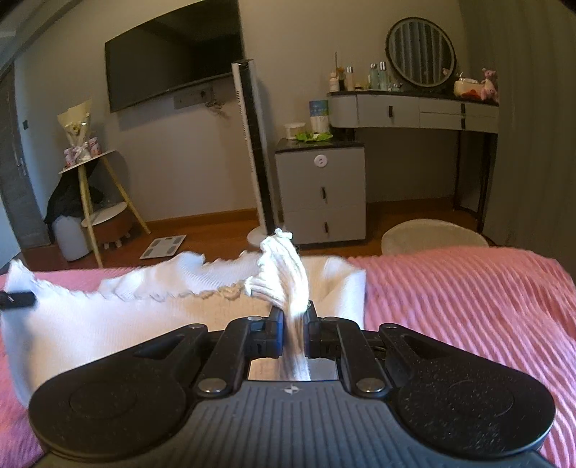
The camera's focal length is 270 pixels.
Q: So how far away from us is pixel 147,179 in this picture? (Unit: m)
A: 1.724 meters.
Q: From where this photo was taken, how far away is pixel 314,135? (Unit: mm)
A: 1249 millimeters.
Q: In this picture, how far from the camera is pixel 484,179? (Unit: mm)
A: 1200 millimeters.
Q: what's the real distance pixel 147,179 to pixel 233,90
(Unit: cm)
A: 89.6 centimeters.
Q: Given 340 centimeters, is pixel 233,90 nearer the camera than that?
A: Yes.
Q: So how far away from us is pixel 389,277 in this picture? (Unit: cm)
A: 34.7 centimeters.
